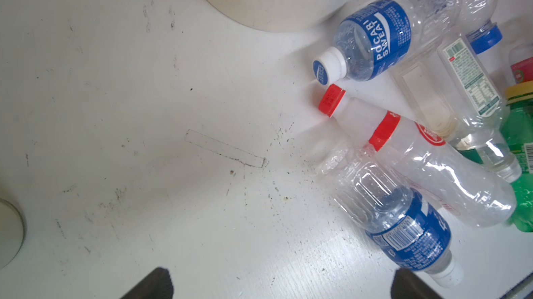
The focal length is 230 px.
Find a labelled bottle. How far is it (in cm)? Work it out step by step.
Position in the image: (392, 27)
Endpoints: (371, 3), (403, 57)
Apparent span = √((403 − 371)² + (57 − 3)²) = 63 px
Real span ≈ 5.7 cm
Distance = focal length × real span ÷ apparent span = 230 × 5.7 ÷ 63 = 20.8 cm
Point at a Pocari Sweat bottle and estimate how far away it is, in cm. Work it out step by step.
Position in the image: (388, 208)
Endpoints: (372, 239), (419, 193)
Apparent span = √((419 − 372)² + (239 − 193)²) = 66 px
Real span ≈ 5.8 cm
Distance = focal length × real span ÷ apparent span = 230 × 5.8 ÷ 66 = 20.2 cm
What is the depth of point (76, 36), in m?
0.225
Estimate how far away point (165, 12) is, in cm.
23.9
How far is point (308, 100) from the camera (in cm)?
25.3
